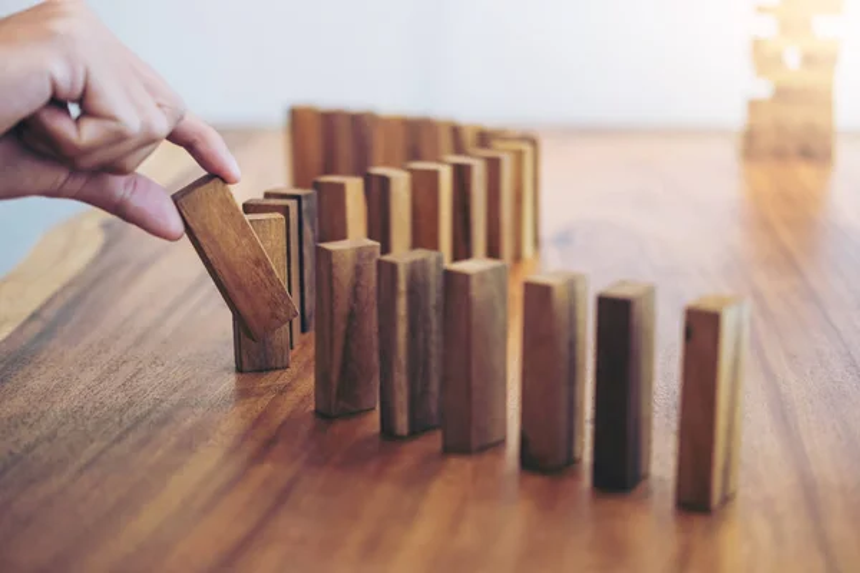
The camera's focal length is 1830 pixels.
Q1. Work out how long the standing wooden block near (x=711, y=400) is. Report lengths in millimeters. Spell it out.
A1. seventy-five millimetres

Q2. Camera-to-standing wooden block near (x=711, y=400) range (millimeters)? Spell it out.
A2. six hundred forty-two millimetres

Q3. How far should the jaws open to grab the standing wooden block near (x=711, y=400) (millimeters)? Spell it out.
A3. twenty millimetres

